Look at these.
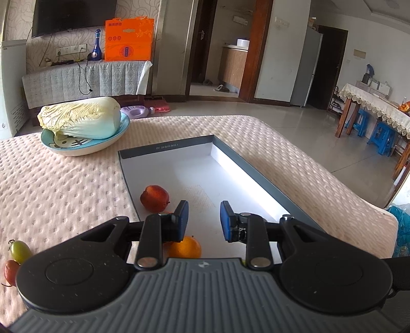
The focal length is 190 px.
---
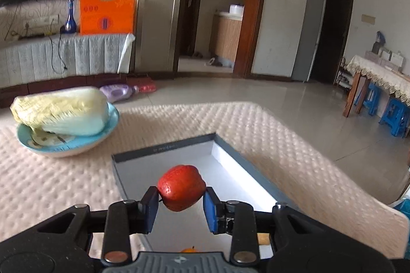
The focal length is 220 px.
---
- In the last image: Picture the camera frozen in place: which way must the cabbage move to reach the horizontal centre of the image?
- Right
